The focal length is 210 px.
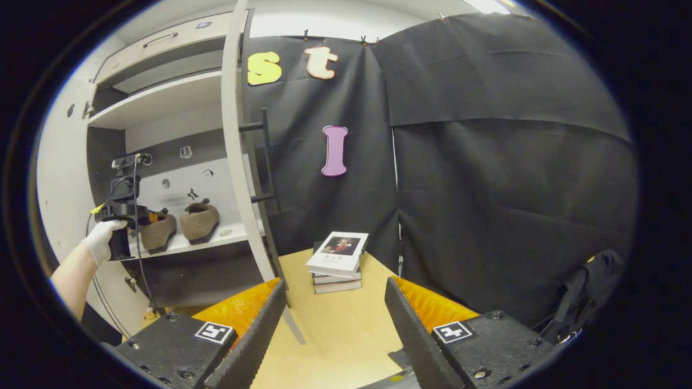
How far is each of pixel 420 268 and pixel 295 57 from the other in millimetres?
1714

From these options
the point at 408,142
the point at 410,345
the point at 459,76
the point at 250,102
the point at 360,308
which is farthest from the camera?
the point at 408,142

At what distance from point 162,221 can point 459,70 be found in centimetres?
133.7

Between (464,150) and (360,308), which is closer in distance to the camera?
(360,308)

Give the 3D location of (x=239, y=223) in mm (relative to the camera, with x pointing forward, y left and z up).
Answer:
(541, 318, -96)

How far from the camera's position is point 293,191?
1018 millimetres

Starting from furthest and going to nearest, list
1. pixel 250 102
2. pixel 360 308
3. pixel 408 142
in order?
pixel 408 142 → pixel 250 102 → pixel 360 308

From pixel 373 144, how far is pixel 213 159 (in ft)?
2.887

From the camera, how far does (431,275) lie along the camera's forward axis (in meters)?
1.157

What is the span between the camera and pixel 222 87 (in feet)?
0.523

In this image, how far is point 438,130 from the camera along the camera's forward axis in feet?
3.013

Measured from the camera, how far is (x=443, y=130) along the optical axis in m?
0.891

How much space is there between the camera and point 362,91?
3.628 ft

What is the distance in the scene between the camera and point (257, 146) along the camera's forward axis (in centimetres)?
88.9

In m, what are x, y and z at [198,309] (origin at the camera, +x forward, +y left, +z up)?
(0.450, 0.509, -0.452)

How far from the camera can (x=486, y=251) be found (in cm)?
79.7

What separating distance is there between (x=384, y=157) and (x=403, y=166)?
0.443 feet

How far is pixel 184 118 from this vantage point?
503mm

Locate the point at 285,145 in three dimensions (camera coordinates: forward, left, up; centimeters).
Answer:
(96.3, 30.2, 28.5)

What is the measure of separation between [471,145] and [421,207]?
53.0cm

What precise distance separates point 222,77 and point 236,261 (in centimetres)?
74.5

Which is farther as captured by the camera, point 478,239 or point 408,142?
point 408,142

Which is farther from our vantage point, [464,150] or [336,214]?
[336,214]
